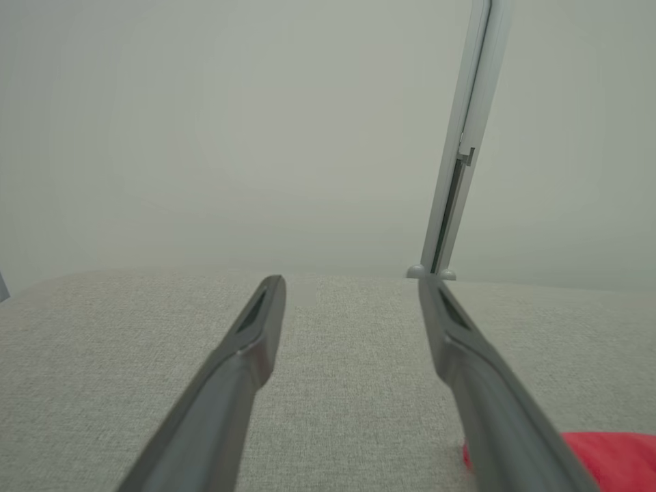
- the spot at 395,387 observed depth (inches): 9.6
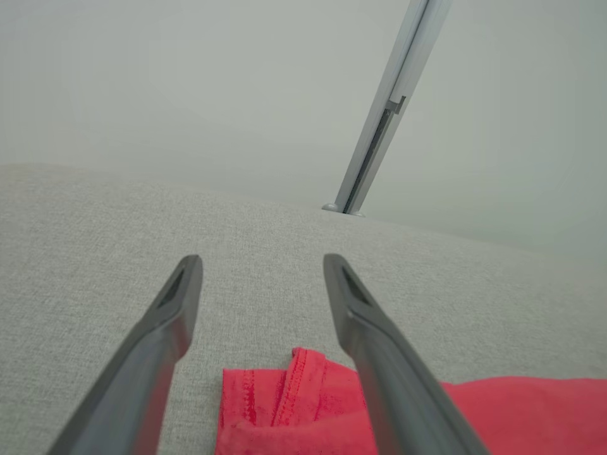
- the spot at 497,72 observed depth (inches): 25.0
